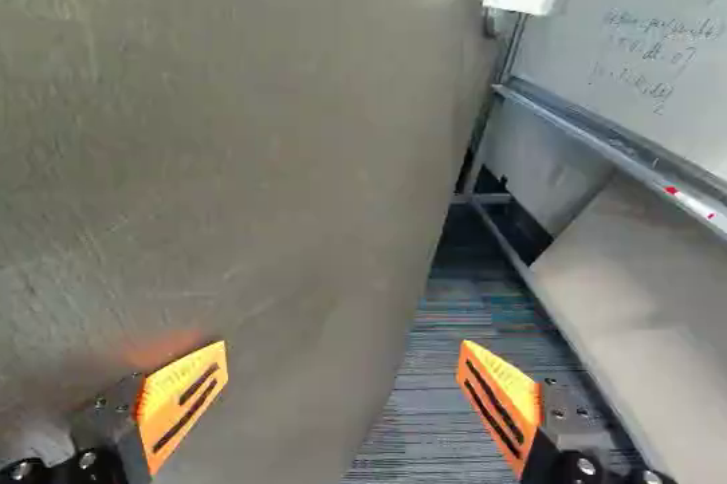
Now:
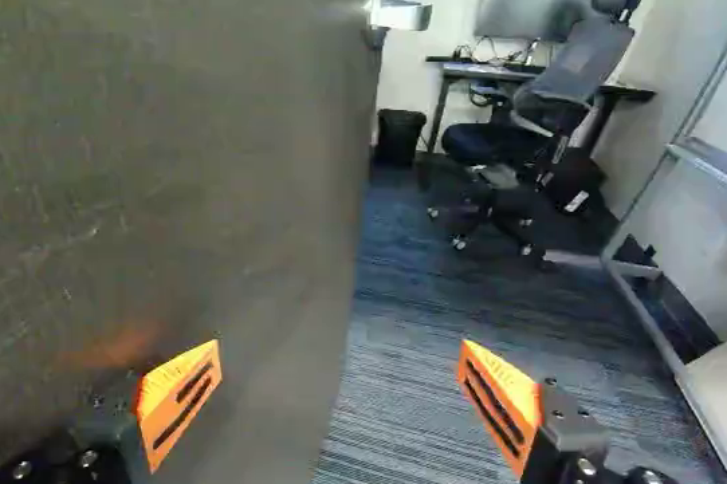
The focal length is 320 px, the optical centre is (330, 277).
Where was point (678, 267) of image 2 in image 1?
[521, 190]
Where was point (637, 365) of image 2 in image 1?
[495, 274]
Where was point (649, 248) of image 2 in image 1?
[502, 178]
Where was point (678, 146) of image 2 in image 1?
[502, 86]
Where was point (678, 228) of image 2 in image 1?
[518, 157]
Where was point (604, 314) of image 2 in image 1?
[470, 239]
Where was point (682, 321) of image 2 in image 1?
[527, 232]
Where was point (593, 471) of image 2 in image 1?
on the gripper
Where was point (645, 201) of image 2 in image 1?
[486, 137]
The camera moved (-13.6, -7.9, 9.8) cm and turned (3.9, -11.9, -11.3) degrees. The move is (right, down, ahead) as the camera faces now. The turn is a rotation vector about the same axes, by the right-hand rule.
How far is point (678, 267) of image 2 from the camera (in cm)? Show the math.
Same point in image 1: (521, 190)
Lens distortion: too large to triangulate
Depth by eye ≈ 146.5 cm
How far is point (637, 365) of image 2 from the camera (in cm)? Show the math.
Same point in image 1: (495, 274)
Lens distortion: too large to triangulate
Depth by eye ≈ 122.6 cm
